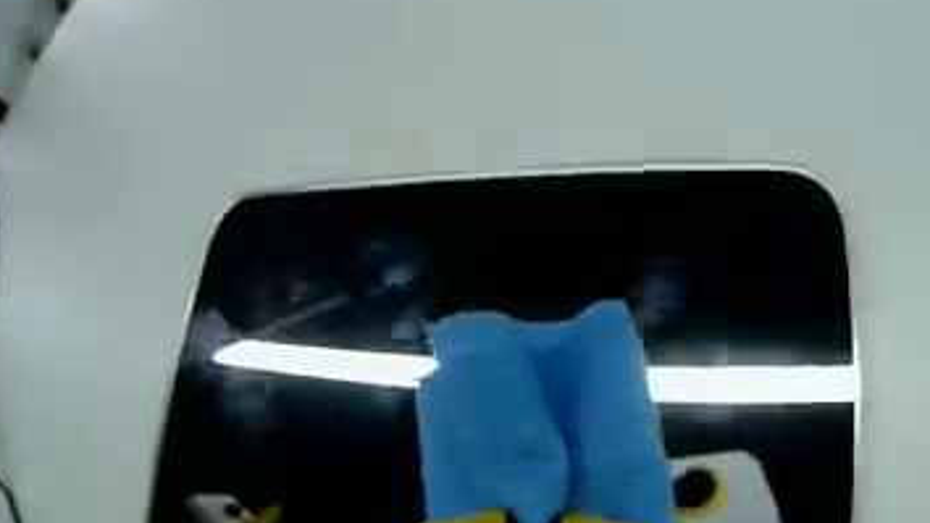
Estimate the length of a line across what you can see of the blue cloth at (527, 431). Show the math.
Actual size ~ 5.2 cm
Opposite edges: (422, 441), (657, 420)
Size in the image = sqrt((657 - 422)**2 + (441 - 420)**2) = 236 px
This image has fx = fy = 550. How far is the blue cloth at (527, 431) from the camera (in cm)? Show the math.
Distance from the camera = focal length * actual size / size in the image = 550 * 5.2 / 236 = 12.1 cm
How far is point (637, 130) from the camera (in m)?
0.17
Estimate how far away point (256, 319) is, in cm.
18.5
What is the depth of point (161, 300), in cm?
21.3
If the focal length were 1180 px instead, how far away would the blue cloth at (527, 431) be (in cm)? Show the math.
Distance from the camera = focal length * actual size / size in the image = 1180 * 5.2 / 236 = 26.0 cm
